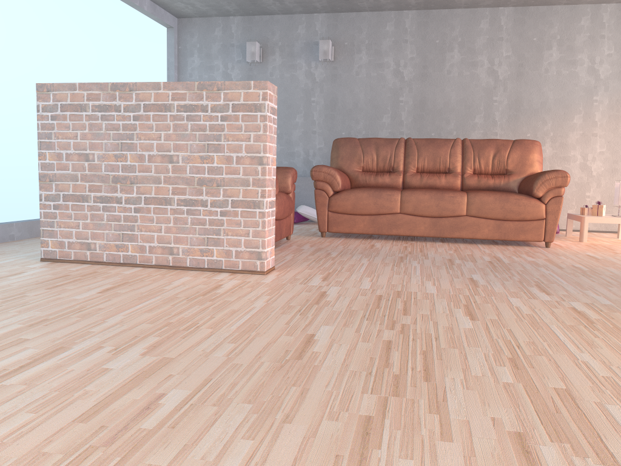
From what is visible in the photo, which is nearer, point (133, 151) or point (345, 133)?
point (133, 151)

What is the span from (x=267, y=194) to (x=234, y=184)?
19 centimetres

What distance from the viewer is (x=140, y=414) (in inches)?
48.9

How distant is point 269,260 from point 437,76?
4.06 metres

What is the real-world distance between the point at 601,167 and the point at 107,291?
5506mm

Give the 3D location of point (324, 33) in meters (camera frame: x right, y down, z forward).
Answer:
(0.17, -2.38, 6.39)

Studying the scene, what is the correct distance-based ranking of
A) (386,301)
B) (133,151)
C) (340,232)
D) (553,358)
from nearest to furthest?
(553,358), (386,301), (133,151), (340,232)

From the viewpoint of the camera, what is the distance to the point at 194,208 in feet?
9.98

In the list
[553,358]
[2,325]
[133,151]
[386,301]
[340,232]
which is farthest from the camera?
[340,232]

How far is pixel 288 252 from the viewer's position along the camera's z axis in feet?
12.7

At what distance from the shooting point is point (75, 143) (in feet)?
10.3

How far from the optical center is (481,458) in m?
1.08

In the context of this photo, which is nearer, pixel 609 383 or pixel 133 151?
pixel 609 383

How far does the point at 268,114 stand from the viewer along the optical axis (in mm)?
2920

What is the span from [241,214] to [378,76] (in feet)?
12.9

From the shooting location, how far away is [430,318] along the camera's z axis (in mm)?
2155

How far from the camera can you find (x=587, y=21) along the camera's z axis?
5839 mm

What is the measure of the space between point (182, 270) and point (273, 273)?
53cm

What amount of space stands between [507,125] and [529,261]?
2835 mm

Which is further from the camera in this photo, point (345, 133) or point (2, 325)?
point (345, 133)

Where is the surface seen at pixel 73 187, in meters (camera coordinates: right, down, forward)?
(-1.40, -0.27, 3.18)

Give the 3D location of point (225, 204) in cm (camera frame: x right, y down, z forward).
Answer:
(-47, -16, 300)

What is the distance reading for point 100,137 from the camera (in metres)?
3.11
